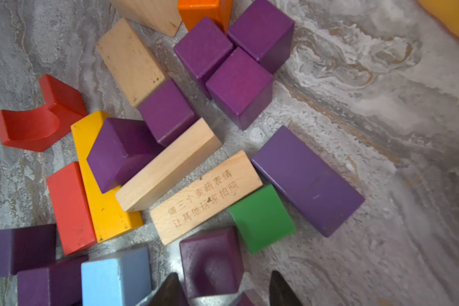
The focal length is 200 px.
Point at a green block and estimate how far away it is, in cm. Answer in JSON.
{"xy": [262, 218], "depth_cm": 11.8}
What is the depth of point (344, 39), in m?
0.134
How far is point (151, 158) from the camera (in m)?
0.134
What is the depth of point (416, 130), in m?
0.118
